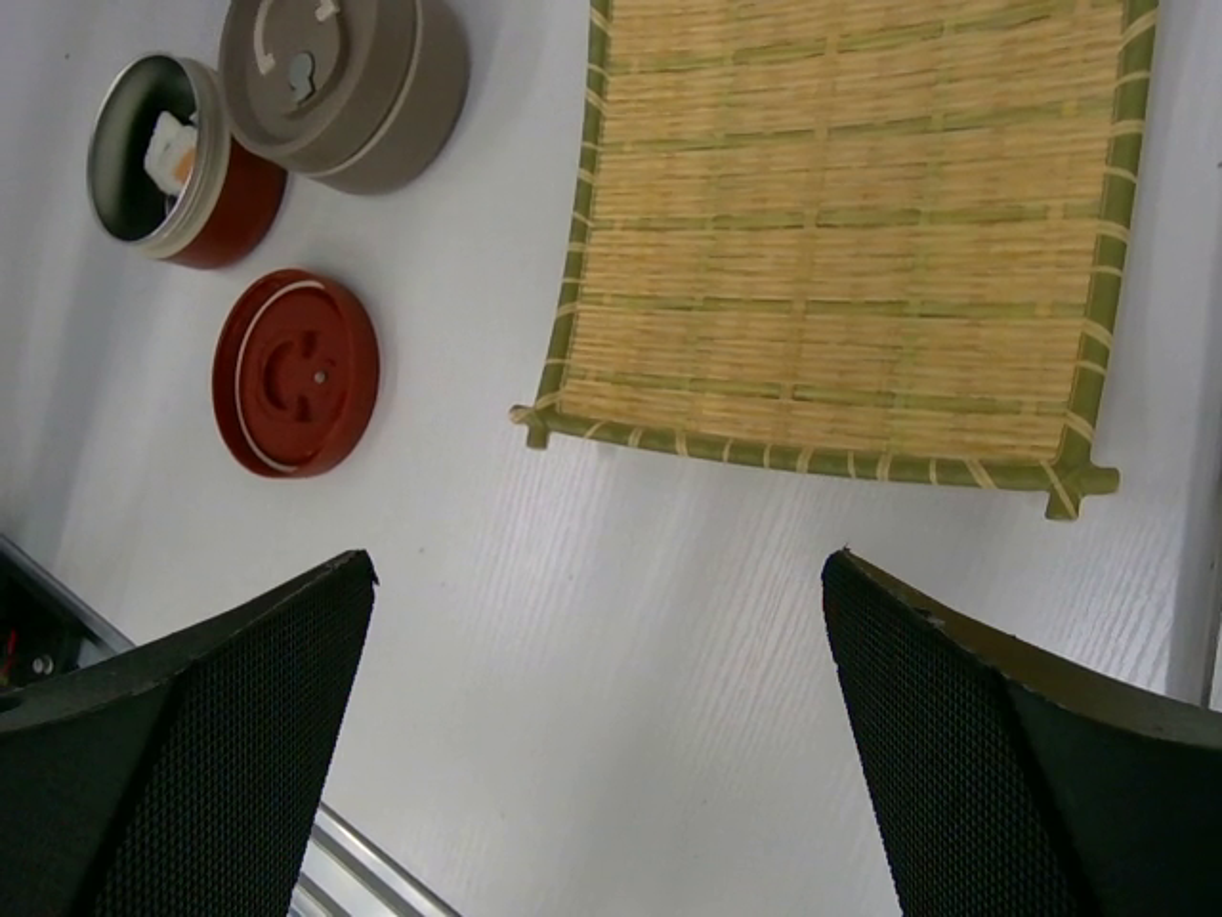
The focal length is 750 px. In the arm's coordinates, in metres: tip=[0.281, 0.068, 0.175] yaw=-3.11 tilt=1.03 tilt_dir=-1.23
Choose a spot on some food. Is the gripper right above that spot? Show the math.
Food: pixel (174, 149)
Where the gripper would land: (787, 548)
Error right in the picture ≈ -0.336 m
Error up in the picture ≈ 0.223 m
Picture right, in the arm's axes = (cos(yaw), sin(yaw)) = (cos(-3.11), sin(-3.11)) = (-1.000, -0.032)
Picture up, in the arm's axes = (-sin(yaw), cos(yaw)) = (0.032, -1.000)
Move = error right * picture right + error up * picture up = -0.336 * (-1.000, -0.032) + 0.223 * (0.032, -1.000) = (0.343, -0.212) m
Goal = tip + move = (0.281, 0.068) + (0.343, -0.212) = (0.624, -0.144) m
Distance to move = sqrt(0.343^2 + (-0.212)^2) = 0.403 m
Lined up (within 0.02 m)? 0.403 >= 0.02, so no
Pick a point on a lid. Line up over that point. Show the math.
Lid: pixel (293, 373)
Where the gripper would land: (787, 548)
Error right in the picture ≈ -0.281 m
Error up in the picture ≈ 0.096 m
Picture right, in the arm's axes = (cos(yaw), sin(yaw)) = (cos(-3.11), sin(-3.11)) = (-1.000, -0.032)
Picture up, in the arm's axes = (-sin(yaw), cos(yaw)) = (0.032, -1.000)
Move = error right * picture right + error up * picture up = -0.281 * (-1.000, -0.032) + 0.096 * (0.032, -1.000) = (0.284, -0.087) m
Goal = tip + move = (0.281, 0.068) + (0.284, -0.087) = (0.565, -0.019) m
Distance to move = sqrt(0.284^2 + (-0.087)^2) = 0.297 m
Already lined up (within 0.02 m)? 0.297 >= 0.02, so no
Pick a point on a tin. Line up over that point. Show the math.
Tin: pixel (214, 214)
Where the gripper would land: (787, 548)
Error right in the picture ≈ -0.308 m
Error up in the picture ≈ 0.182 m
Picture right, in the arm's axes = (cos(yaw), sin(yaw)) = (cos(-3.11), sin(-3.11)) = (-1.000, -0.032)
Picture up, in the arm's axes = (-sin(yaw), cos(yaw)) = (0.032, -1.000)
Move = error right * picture right + error up * picture up = -0.308 * (-1.000, -0.032) + 0.182 * (0.032, -1.000) = (0.314, -0.172) m
Goal = tip + move = (0.281, 0.068) + (0.314, -0.172) = (0.595, -0.104) m
Distance to move = sqrt(0.314^2 + (-0.172)^2) = 0.358 m
Already lined up (within 0.02 m)? 0.358 >= 0.02, so no
